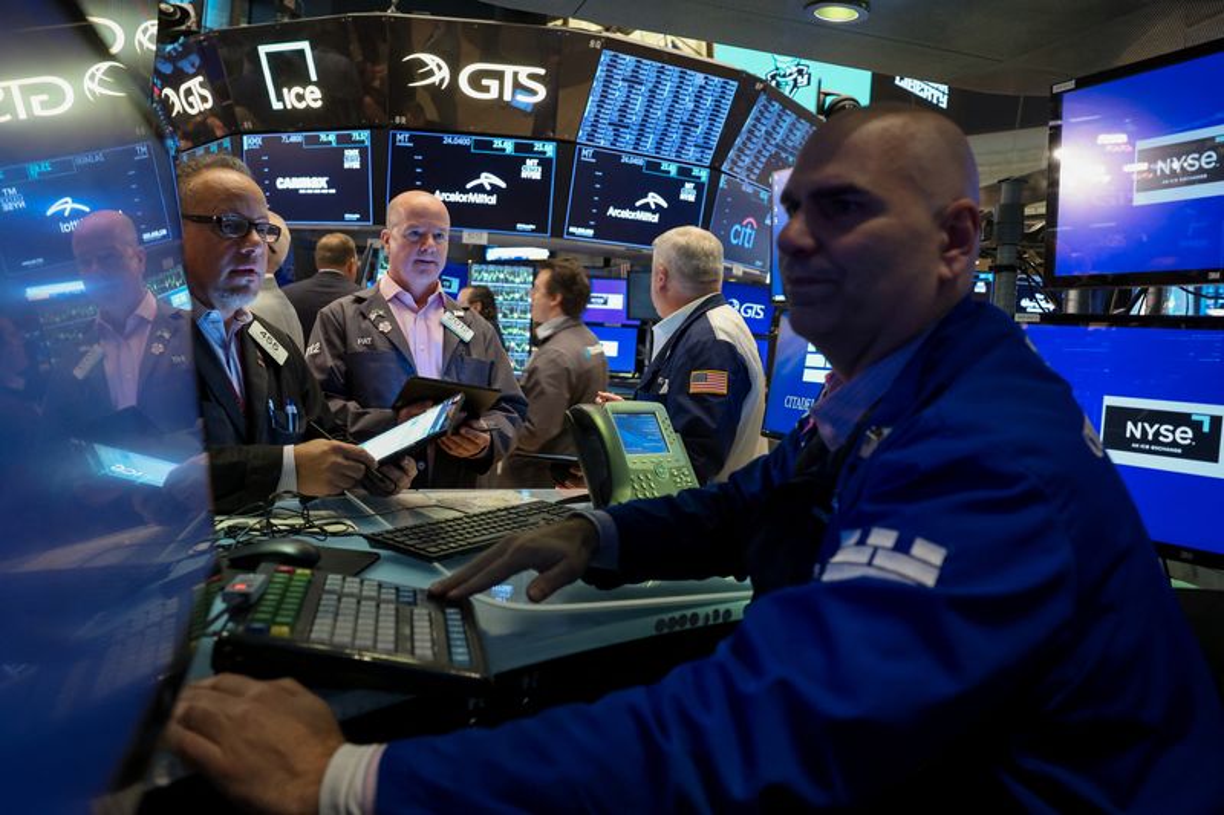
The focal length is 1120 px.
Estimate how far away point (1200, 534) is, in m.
1.86
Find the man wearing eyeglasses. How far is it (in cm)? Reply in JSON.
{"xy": [253, 355], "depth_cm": 238.5}
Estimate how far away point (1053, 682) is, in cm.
121.3
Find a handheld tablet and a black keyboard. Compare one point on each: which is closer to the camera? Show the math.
Handheld tablet: pixel (415, 430), depth: about 219.1 cm
Black keyboard: pixel (354, 636), depth: about 136.6 cm
Depths: 136.6 < 219.1
Answer: black keyboard
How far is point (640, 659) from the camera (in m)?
1.69
